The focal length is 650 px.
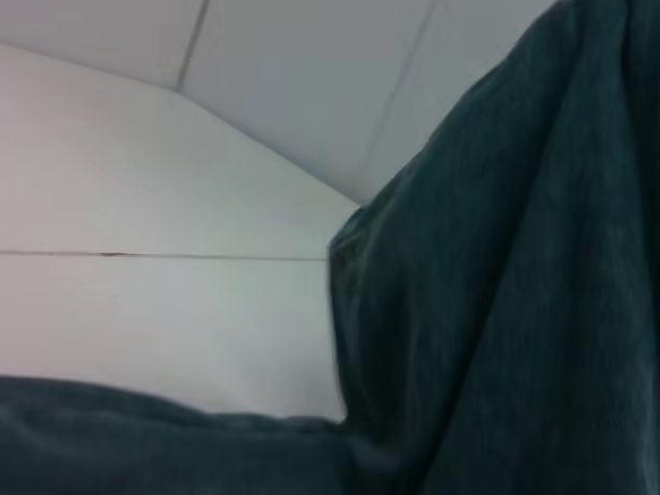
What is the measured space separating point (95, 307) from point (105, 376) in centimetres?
6.3

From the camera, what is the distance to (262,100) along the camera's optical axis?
1.004m

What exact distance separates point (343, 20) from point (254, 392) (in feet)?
2.304

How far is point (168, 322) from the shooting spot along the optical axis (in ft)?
1.175

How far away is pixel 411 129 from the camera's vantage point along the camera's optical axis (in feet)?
2.767

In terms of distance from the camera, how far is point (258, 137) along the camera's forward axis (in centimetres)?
100.9

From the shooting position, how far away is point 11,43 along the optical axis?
892mm

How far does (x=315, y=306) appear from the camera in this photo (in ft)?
1.530

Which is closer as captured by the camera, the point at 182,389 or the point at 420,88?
the point at 182,389

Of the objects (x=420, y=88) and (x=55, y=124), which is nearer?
(x=55, y=124)

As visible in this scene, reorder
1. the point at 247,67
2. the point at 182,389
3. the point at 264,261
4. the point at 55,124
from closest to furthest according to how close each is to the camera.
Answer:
the point at 182,389 < the point at 264,261 < the point at 55,124 < the point at 247,67

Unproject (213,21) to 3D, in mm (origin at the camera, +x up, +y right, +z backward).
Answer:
(369, -190, -1066)

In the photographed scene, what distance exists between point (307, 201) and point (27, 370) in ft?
1.699

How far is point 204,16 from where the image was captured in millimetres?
1083

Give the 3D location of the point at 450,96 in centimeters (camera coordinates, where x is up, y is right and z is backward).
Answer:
(18.7, 14.9, -81.0)

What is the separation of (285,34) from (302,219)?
41.5 cm

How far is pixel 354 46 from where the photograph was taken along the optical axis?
90.0cm

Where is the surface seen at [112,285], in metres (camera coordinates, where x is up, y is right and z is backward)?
(-0.022, -0.125, -0.373)

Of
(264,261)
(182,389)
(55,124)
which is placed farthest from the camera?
(55,124)

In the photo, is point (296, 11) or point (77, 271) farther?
point (296, 11)

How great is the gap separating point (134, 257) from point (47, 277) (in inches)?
2.92

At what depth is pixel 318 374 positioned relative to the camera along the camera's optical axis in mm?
373

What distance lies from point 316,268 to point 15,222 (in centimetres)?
23.8
